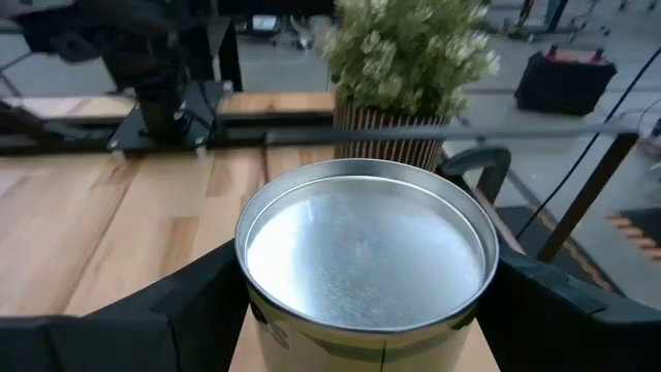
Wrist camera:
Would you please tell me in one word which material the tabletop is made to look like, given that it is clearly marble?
Wood
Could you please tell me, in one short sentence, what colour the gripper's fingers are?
The gripper's fingers are black.
From where this photo was taken, how far away is pixel (557, 61)?
220.9 cm
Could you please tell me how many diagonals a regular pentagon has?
Five diagonals
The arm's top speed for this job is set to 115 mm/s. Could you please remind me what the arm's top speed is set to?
115 mm/s
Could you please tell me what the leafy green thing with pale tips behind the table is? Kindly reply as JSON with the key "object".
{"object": "potted plant"}
